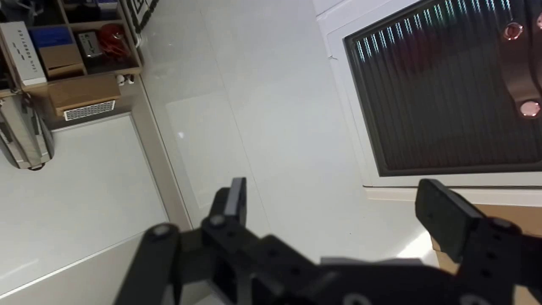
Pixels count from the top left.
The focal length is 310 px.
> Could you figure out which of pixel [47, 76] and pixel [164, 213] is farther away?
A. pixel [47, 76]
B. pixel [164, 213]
B
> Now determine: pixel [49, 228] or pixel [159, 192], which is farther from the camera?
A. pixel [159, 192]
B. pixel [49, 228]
A
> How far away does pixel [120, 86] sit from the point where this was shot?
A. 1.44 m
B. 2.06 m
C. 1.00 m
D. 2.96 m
B
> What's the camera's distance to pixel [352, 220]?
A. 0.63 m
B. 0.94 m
B
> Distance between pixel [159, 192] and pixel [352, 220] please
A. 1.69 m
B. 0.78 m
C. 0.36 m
A
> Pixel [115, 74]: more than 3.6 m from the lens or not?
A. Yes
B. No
B
